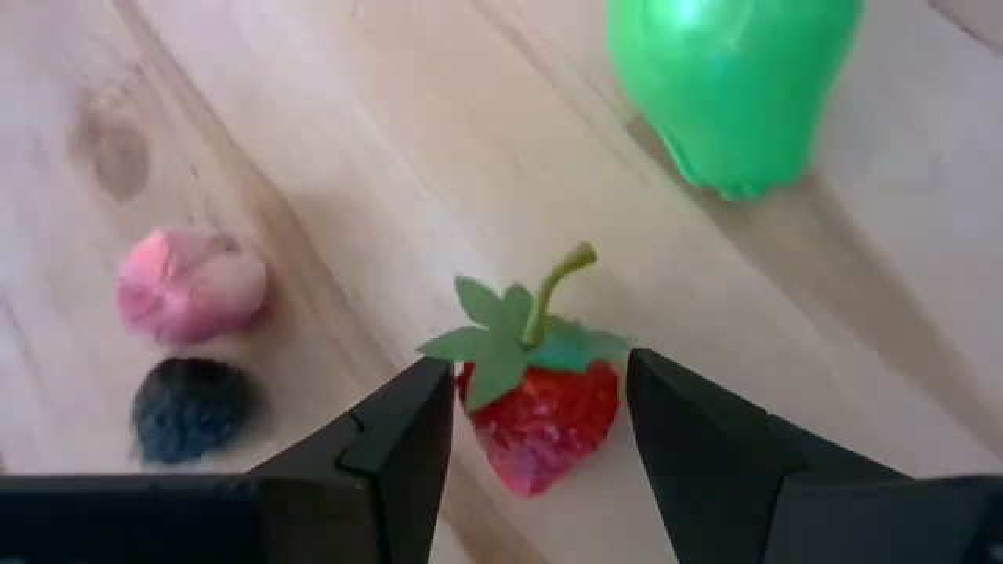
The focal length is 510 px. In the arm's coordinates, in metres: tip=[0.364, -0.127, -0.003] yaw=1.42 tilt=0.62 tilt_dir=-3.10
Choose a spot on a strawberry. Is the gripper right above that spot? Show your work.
Strawberry: pixel (538, 383)
Spot straight below the gripper: (552, 374)
Offset right in the image ≈ -0.003 m
Offset up in the image ≈ -0.002 m
Image right, in the arm's axes = (cos(yaw), sin(yaw)) = (cos(1.42), sin(1.42)) = (0.150, 0.989)
Image up, in the arm's axes = (-sin(yaw), cos(yaw)) = (-0.989, 0.150)
Move = offset right * image right + offset up * image up = -0.003 * (0.150, 0.989) + (-0.002) * (-0.989, 0.150) = (0.002, -0.003) m
New position = tip + move = (0.364, -0.127) + (0.002, -0.003) = (0.366, -0.130) m
Distance to move = sqrt(0.002^2 + (-0.003)^2) = 0.004 m
Lined up (within 0.02 m)? 0.004 < 0.02, so yes
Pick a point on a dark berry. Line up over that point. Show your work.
Dark berry: pixel (193, 400)
Spot straight below the gripper: (552, 374)
Offset right in the image ≈ -0.077 m
Offset up in the image ≈ -0.005 m
Image right, in the arm's axes = (cos(yaw), sin(yaw)) = (cos(1.42), sin(1.42)) = (0.150, 0.989)
Image up, in the arm's axes = (-sin(yaw), cos(yaw)) = (-0.989, 0.150)
Move = offset right * image right + offset up * image up = -0.077 * (0.150, 0.989) + (-0.005) * (-0.989, 0.150) = (-0.007, -0.077) m
New position = tip + move = (0.364, -0.127) + (-0.007, -0.077) = (0.357, -0.204) m
Distance to move = sqrt((-0.007)^2 + (-0.077)^2) = 0.077 m
Lined up to begin with (within 0.02 m)? 0.077 >= 0.02, so no
